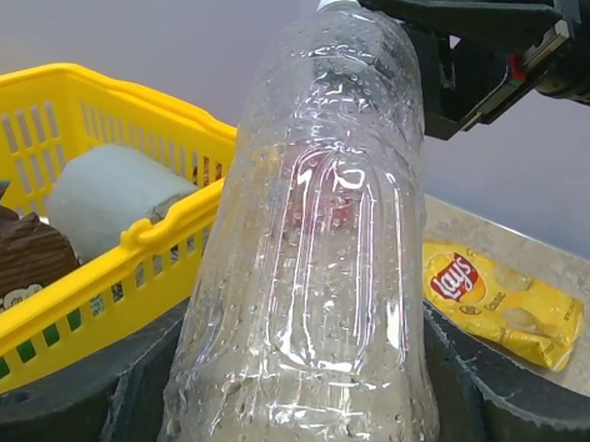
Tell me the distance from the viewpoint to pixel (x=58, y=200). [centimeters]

That's 43.9 centimeters.

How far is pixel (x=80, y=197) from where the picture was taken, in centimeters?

The depth is 42.8 centimeters.

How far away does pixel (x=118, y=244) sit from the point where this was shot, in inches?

Estimated at 15.9 inches.

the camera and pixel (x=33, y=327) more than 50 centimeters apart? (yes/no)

No.

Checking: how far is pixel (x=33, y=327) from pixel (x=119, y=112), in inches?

My estimate is 11.7 inches.

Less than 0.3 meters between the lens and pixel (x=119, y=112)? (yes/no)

No.

